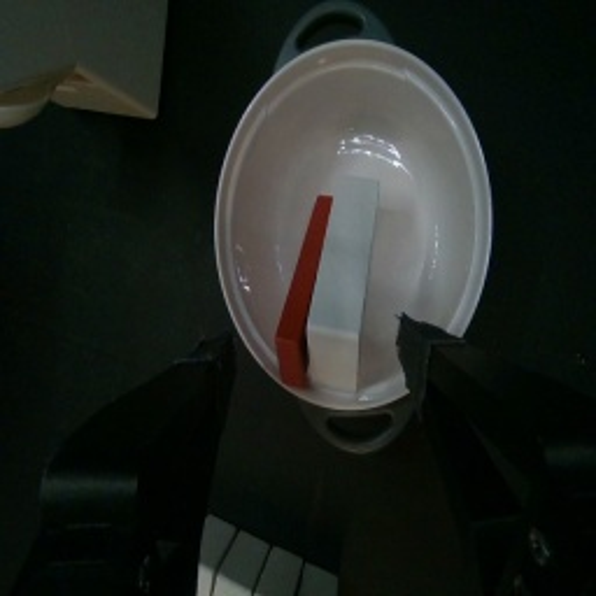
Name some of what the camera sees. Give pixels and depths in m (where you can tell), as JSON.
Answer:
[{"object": "salmon sushi", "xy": [324, 296], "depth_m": 0.173}, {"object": "white two-handled bowl", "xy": [443, 166]}]

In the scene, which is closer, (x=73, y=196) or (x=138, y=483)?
(x=138, y=483)

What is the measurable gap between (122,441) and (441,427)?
9.2 centimetres

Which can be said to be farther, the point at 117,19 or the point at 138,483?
the point at 117,19

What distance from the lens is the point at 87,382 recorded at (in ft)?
0.88

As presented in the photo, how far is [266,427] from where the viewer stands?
25.1cm

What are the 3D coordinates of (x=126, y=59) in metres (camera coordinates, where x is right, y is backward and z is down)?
(-0.091, -0.191, -0.094)

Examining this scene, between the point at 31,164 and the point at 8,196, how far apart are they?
2.9 cm

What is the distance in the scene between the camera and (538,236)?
204 mm

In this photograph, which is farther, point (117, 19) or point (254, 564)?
point (254, 564)

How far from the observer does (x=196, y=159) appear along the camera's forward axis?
0.24 metres

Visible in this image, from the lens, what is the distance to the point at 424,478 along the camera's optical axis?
0.23m

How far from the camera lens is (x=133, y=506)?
0.228ft

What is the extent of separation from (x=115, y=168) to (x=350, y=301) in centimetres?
19.0

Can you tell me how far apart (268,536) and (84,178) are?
9.24 inches

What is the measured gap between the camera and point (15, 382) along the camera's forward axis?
0.939ft

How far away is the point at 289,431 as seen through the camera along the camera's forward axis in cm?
24.7

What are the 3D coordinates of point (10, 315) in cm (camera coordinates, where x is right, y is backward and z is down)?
(-22.9, -28.6, 1.1)
